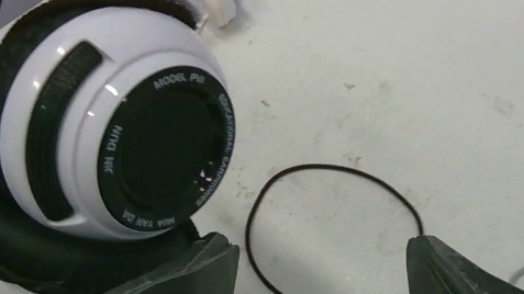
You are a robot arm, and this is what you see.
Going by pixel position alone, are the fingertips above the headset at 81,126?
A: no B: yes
A
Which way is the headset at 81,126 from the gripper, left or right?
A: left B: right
A
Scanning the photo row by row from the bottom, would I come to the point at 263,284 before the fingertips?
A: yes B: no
A
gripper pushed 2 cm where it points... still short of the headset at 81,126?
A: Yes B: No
A
